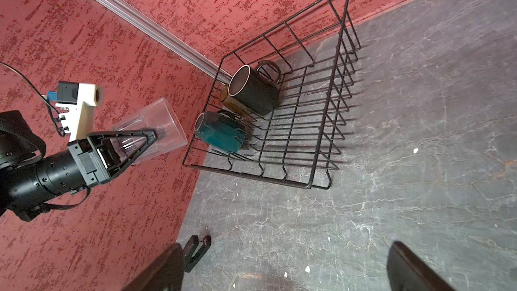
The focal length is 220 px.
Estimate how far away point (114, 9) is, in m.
0.671
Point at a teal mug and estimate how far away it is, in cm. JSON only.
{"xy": [218, 130], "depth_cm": 55.7}
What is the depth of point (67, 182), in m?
0.316
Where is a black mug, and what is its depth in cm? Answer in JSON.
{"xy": [252, 89], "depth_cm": 51.1}
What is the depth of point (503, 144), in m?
0.258
